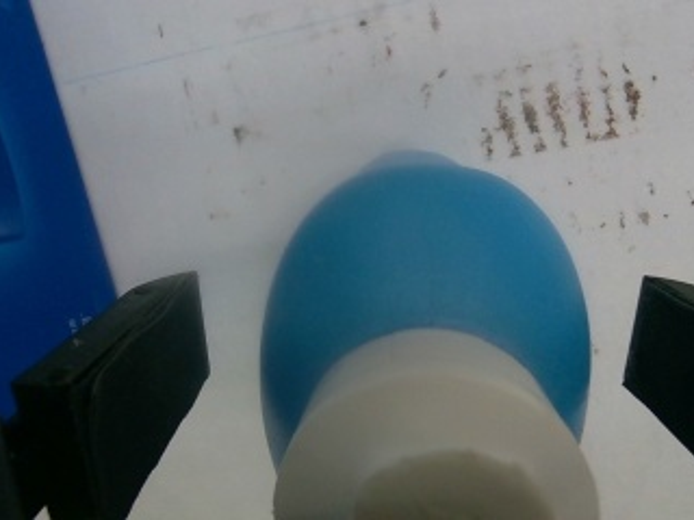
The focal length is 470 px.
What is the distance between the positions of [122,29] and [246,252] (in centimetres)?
11.9

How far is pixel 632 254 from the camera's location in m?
0.220

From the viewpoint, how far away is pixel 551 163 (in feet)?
0.705

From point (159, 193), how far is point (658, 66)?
24.0 centimetres

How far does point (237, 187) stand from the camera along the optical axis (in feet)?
0.766

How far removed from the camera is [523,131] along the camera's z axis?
0.699ft

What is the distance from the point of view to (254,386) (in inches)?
10.01

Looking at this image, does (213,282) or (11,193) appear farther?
(213,282)

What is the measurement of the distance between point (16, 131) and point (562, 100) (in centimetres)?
23.8

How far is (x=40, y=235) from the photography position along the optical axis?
0.208m

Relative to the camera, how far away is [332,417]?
4.6 cm

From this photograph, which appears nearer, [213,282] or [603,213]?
[603,213]

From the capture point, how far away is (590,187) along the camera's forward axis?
0.215 meters

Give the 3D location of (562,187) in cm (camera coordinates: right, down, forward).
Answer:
(10.1, -3.4, 21.7)

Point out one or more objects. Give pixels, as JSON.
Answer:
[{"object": "blue rubber bulb", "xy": [428, 271]}]

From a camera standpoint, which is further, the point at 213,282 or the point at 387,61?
the point at 213,282

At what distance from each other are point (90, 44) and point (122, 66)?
0.059ft

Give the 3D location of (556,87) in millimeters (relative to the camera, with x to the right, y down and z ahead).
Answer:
(94, -78, 208)
